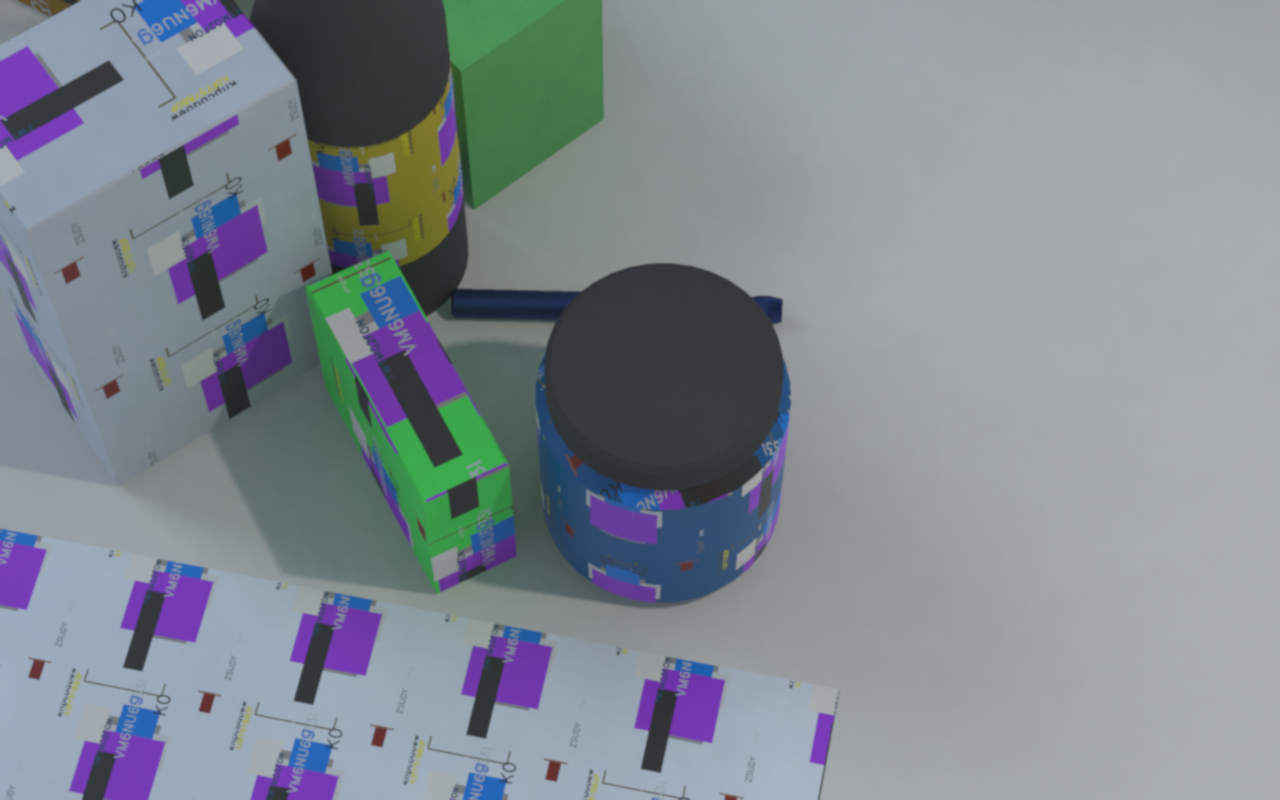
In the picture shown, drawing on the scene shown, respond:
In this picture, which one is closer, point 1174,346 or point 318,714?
point 318,714

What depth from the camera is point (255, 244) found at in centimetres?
88.4

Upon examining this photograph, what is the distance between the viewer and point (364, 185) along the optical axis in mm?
895

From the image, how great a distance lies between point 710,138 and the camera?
39.91 inches

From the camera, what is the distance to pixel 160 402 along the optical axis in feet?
3.029

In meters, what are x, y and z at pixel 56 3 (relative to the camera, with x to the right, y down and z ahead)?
(-0.209, -0.142, 1.024)

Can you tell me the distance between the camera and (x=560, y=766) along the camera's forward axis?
0.905 m

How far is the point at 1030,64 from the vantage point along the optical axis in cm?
102.9

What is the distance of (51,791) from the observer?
901 mm

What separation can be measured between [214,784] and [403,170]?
0.203 meters

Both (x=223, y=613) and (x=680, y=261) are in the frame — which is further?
(x=680, y=261)

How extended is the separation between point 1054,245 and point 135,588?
1.101ft

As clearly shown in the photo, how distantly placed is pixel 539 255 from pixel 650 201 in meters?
0.044

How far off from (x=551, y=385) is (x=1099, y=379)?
8.40 inches

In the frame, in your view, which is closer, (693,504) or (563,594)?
(693,504)

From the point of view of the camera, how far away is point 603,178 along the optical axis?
39.60 inches

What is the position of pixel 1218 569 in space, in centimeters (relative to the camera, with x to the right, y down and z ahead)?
(19.0, 5.6, 93.7)

